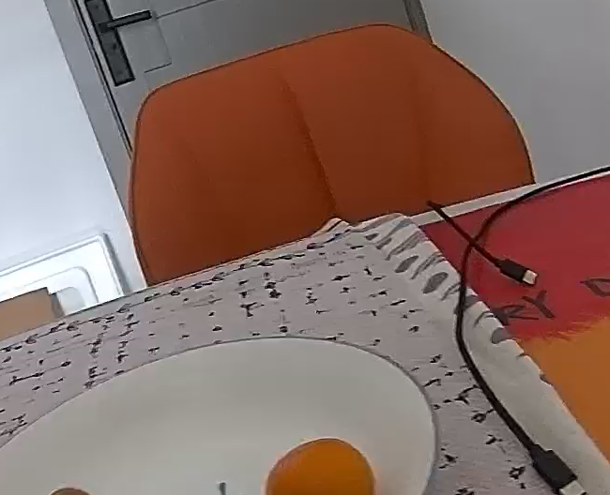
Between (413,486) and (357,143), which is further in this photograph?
(357,143)

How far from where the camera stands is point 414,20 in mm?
1730

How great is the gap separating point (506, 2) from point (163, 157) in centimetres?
84.3

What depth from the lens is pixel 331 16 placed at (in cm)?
170.3

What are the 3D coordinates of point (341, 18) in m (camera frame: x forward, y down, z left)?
(1.706, -0.580, -0.104)

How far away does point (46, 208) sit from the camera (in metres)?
1.71

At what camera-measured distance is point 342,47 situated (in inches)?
34.25

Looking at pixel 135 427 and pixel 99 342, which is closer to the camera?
pixel 135 427

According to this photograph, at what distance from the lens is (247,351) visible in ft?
1.07

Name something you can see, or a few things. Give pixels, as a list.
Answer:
- black cable [465,335]

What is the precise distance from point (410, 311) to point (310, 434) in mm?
131

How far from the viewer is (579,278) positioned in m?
0.40

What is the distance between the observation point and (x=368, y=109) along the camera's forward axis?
848 mm

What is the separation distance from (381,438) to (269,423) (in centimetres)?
6.7

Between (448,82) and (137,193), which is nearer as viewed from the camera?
(137,193)

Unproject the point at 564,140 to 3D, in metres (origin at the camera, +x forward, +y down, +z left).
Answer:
(1.246, -0.212, -0.488)

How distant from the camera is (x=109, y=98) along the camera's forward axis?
1.66 metres

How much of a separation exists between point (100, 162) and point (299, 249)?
1.28 meters
